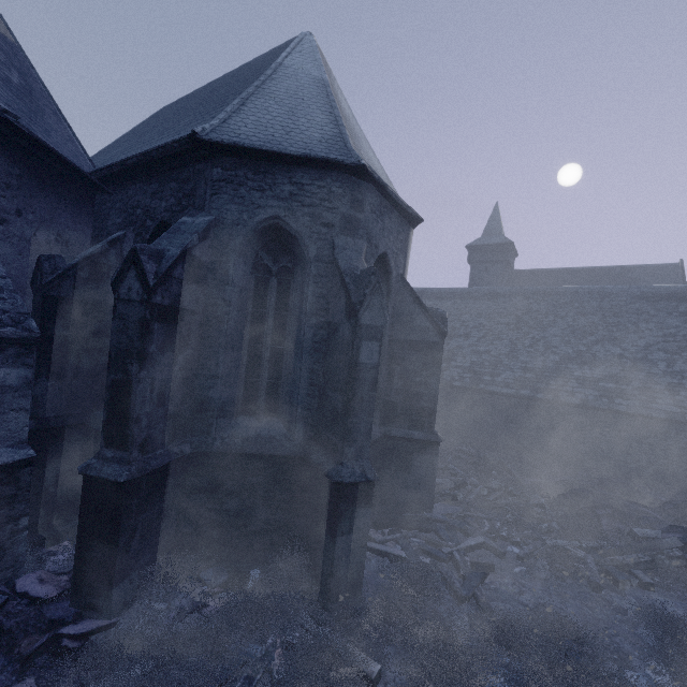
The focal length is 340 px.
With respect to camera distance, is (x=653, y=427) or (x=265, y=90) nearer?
(x=265, y=90)

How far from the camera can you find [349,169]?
6.14m

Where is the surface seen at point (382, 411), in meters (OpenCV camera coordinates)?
(0.95, 1.65, 8.34)

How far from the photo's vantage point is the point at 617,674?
4.50m

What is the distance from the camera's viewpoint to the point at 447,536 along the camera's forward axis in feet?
26.2

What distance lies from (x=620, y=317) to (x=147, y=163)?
20784mm

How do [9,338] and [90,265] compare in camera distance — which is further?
[90,265]

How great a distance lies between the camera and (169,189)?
262 inches

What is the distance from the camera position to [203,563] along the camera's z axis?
5727 millimetres

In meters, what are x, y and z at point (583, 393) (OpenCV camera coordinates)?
(10.21, 2.13, 14.62)

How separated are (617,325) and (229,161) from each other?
19067 mm

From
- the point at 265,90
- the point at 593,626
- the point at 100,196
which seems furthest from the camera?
the point at 100,196

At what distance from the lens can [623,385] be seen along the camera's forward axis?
47.0 ft

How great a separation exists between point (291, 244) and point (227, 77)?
23.5 ft

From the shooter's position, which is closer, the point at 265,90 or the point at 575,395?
the point at 265,90

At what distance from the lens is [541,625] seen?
5.39 m

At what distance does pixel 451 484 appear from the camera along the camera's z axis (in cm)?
998

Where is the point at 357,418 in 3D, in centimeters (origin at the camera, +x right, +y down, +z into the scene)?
(23, 117, 539)

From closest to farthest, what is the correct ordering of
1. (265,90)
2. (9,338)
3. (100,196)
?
(9,338)
(265,90)
(100,196)

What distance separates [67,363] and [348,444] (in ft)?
18.3

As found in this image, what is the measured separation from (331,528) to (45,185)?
8.27 metres

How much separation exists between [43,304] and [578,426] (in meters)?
17.8

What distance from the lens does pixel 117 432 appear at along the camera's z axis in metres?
4.69
